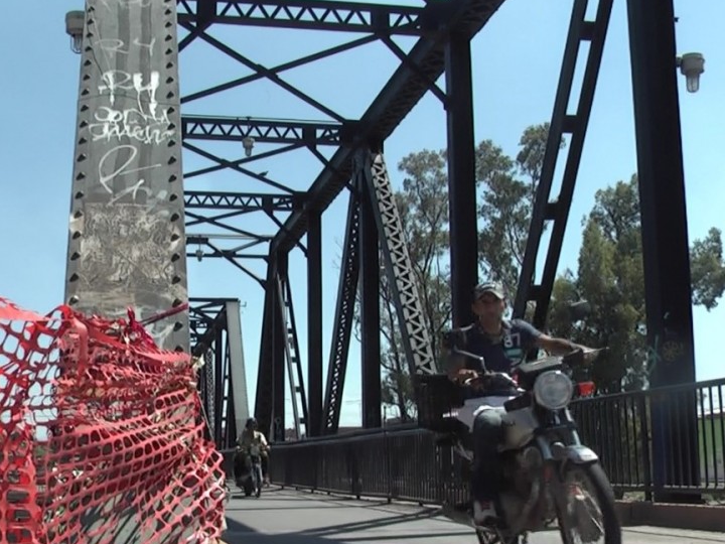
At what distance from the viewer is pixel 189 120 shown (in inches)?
727

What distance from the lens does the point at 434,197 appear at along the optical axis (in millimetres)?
31800

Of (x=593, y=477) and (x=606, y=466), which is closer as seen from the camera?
(x=593, y=477)

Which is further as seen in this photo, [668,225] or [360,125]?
[360,125]

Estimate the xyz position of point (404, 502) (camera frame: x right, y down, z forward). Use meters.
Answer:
(0.53, 2.94, 12.28)

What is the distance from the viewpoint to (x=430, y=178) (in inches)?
1255

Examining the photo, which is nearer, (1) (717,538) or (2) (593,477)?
(2) (593,477)

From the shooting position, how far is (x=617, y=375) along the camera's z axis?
89.1 ft

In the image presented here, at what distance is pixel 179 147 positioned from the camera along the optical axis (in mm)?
5836

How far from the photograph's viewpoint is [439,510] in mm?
10604

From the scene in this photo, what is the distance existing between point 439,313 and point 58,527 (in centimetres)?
2896

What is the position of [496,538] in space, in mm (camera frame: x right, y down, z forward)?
(729, 1444, 5209)

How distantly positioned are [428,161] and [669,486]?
24.6 m

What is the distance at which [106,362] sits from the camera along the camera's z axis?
4479mm

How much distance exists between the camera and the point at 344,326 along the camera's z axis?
1992 cm

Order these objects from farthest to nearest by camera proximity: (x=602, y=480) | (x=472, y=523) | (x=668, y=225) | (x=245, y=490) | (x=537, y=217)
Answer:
1. (x=245, y=490)
2. (x=537, y=217)
3. (x=668, y=225)
4. (x=472, y=523)
5. (x=602, y=480)

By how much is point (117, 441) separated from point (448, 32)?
10.1 metres

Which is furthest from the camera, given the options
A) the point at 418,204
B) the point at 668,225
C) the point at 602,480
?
the point at 418,204

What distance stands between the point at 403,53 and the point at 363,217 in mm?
4555

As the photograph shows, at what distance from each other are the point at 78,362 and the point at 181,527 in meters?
0.97

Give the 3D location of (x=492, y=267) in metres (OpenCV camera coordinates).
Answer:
(4.14, -0.14, 30.58)

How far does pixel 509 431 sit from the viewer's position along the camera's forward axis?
15.7ft

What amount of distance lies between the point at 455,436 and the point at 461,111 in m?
8.25
